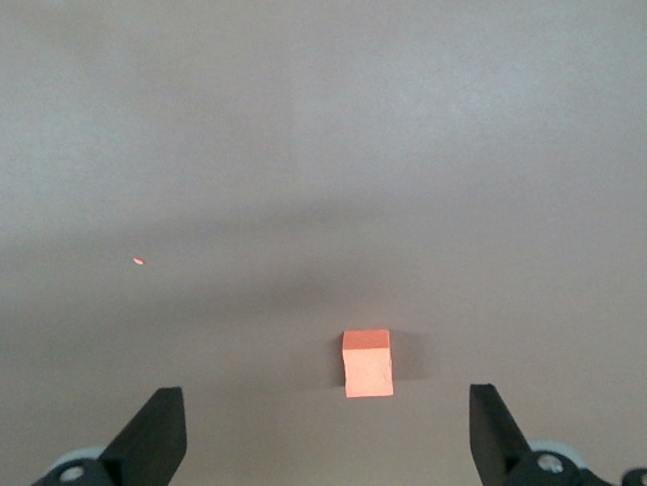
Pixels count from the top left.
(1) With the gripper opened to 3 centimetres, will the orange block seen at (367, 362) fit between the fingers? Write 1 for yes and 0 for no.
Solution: 0
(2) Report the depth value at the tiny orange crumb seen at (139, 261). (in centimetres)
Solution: I'd estimate 64.9 centimetres.
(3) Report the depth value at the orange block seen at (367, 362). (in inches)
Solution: Approximately 23.2 inches.
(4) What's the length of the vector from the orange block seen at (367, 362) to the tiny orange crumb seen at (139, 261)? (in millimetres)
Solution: Roughly 333 millimetres in a straight line.
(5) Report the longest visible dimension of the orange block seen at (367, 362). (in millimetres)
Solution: Around 86 millimetres long.
